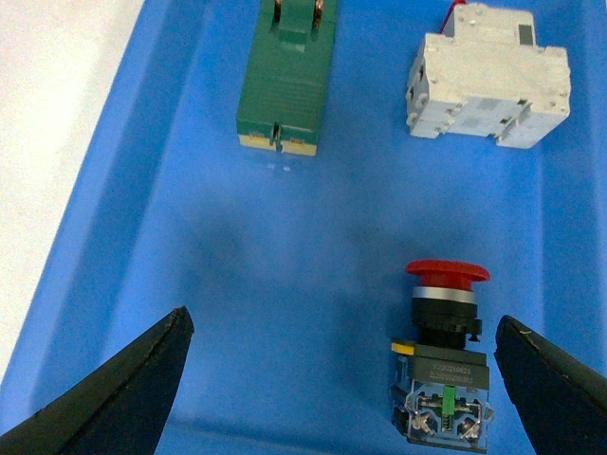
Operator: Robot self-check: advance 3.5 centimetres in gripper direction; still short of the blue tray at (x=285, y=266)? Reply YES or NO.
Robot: YES
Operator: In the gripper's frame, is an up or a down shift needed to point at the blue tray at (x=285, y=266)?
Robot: down
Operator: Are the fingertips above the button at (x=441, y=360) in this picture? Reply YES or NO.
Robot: YES
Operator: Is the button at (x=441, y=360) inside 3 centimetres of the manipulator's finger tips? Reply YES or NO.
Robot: NO
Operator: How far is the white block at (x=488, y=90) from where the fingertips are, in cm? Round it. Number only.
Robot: 15
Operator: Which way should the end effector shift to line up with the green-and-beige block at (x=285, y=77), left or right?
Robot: left
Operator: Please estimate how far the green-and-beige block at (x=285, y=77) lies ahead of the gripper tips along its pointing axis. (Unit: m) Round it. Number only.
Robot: 0.14
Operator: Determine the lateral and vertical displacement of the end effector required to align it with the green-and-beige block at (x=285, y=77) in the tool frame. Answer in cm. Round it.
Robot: left by 2; up by 4
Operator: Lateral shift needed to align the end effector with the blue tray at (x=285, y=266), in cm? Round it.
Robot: left by 2
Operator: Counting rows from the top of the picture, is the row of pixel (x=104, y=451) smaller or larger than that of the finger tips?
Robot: larger
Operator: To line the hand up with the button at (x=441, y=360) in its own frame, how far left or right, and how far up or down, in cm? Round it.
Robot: right by 5; down by 5
